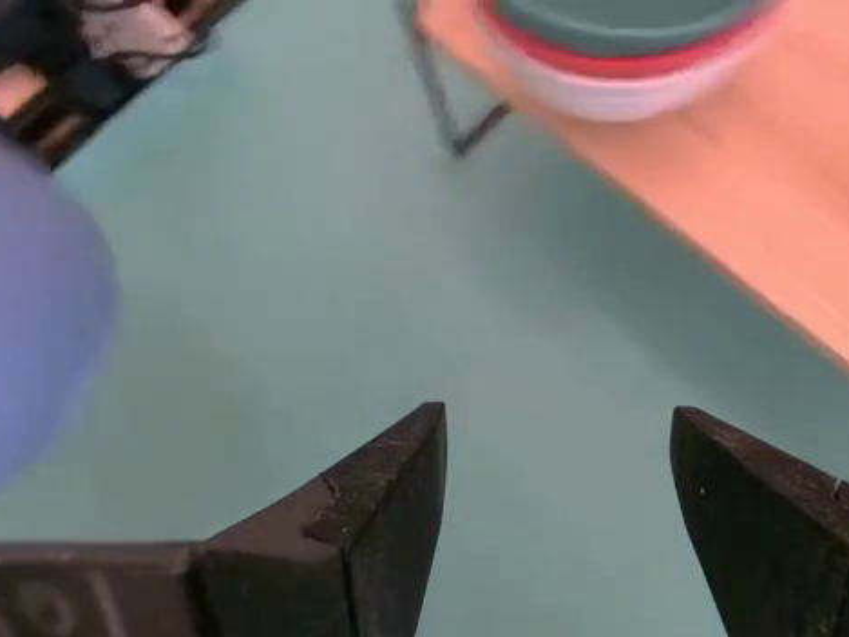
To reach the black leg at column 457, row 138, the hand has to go left.
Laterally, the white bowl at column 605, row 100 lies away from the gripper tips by 0.03 m right.
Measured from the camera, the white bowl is 0.26 m away.
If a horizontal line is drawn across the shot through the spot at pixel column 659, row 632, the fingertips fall above it.
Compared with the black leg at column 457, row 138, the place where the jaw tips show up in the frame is lower.
